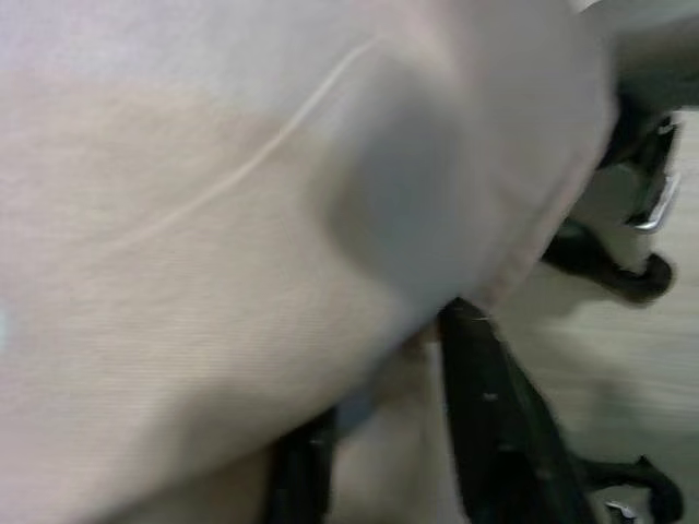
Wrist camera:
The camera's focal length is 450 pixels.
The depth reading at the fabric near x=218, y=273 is 6.2 centimeters.
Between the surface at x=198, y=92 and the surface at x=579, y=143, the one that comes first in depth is the surface at x=198, y=92.
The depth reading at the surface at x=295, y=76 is 6.6 centimeters.
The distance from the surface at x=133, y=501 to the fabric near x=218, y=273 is 3.3 centimeters.
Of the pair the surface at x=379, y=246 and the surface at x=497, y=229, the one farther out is the surface at x=497, y=229.
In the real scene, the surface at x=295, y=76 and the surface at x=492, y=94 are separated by 4.7 centimeters, point to point.
